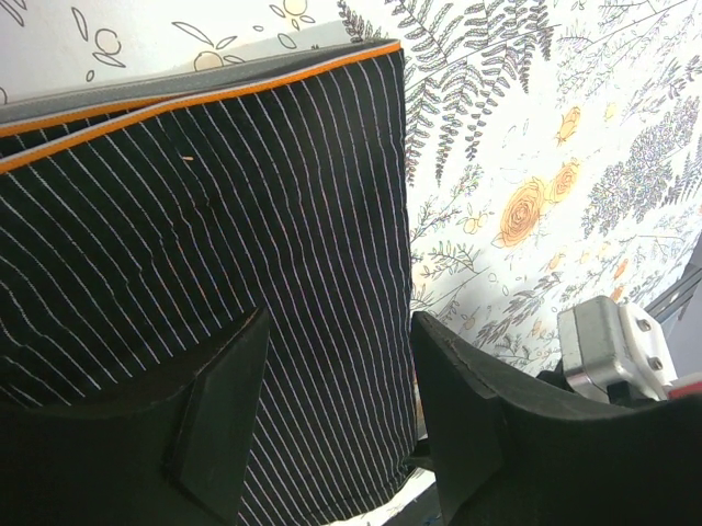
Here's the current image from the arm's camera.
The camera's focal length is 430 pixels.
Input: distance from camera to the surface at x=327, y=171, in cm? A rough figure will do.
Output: 15
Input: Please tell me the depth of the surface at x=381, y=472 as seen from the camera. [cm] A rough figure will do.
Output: 26
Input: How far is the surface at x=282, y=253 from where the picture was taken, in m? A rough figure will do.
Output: 0.16
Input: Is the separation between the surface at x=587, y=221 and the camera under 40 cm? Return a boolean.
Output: True
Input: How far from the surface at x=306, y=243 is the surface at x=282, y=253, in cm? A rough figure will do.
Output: 1
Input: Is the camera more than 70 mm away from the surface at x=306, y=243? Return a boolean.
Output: True
